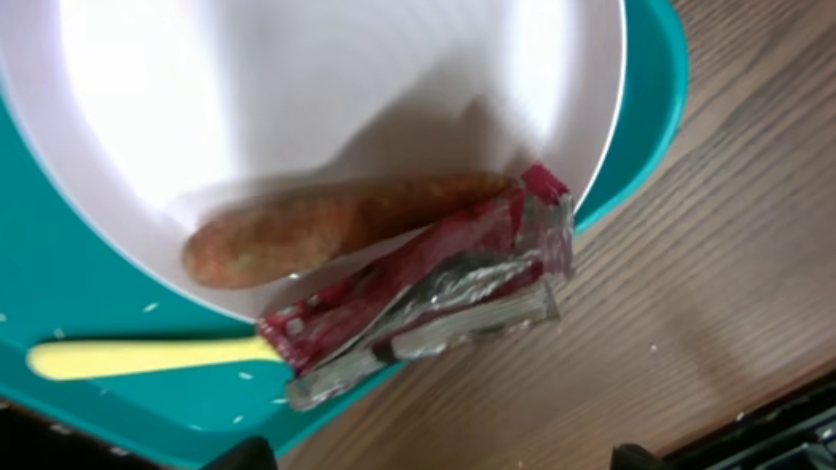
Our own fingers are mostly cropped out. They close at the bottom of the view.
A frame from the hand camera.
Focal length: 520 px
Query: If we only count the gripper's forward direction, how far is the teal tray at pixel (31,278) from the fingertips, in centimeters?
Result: 11.9 cm
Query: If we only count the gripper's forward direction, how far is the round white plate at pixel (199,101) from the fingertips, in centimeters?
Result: 10.9 cm
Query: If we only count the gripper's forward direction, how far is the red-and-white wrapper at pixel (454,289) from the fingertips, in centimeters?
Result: 6.8 cm
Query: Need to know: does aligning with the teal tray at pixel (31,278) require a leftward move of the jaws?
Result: yes
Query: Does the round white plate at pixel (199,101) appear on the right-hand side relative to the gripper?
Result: no
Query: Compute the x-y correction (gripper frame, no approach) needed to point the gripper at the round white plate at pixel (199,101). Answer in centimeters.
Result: 8.1 cm to the left, 5.0 cm up
